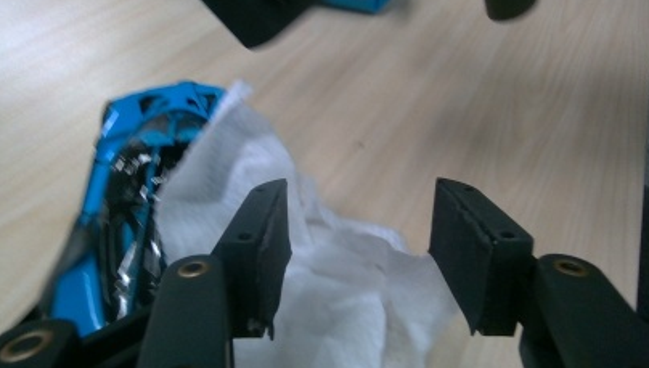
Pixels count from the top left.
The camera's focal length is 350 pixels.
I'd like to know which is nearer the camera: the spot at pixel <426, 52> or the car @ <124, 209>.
The car @ <124, 209>.
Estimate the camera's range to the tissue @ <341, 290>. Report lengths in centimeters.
14.3 centimeters.
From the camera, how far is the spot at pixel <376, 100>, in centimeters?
22.3 centimeters.
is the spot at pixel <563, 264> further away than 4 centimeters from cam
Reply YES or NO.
YES.
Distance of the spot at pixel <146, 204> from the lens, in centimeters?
13.0 centimeters.
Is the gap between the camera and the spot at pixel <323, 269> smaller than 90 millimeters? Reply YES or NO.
NO.
